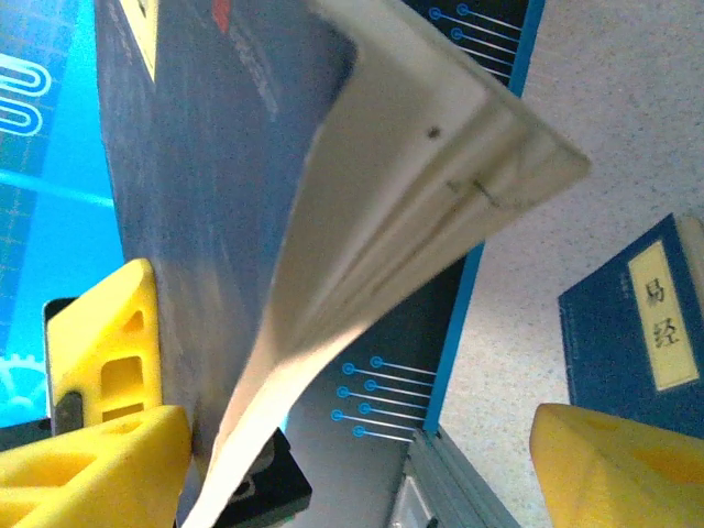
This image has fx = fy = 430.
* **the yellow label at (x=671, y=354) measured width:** 0.026 meters
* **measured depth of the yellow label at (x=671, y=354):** 0.250 meters
